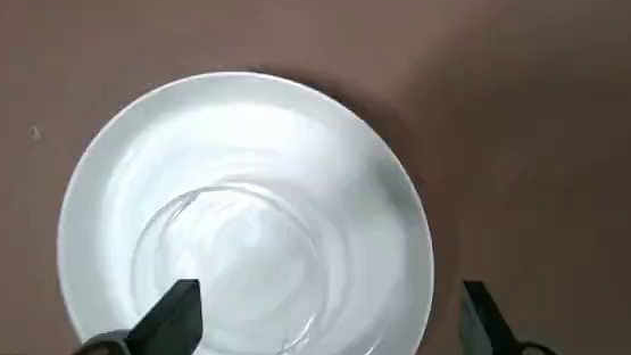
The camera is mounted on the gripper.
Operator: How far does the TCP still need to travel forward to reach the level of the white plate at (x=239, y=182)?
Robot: 7 cm from the fingertips.
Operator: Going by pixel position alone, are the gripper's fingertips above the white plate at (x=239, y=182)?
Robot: No.
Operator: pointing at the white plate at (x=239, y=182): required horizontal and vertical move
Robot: It needs 5 cm left and 2 cm up.
